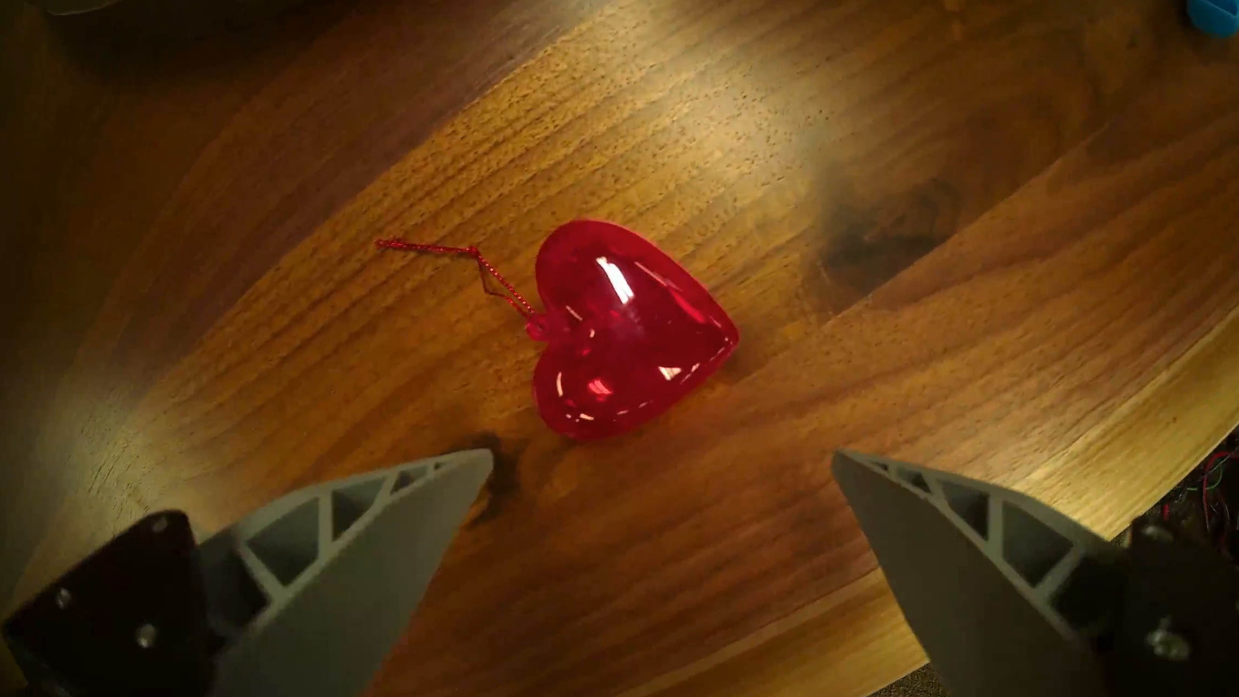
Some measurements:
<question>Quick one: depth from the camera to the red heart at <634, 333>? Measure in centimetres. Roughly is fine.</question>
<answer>About 16 centimetres.</answer>
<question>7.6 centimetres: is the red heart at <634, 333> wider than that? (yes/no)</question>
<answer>No.</answer>
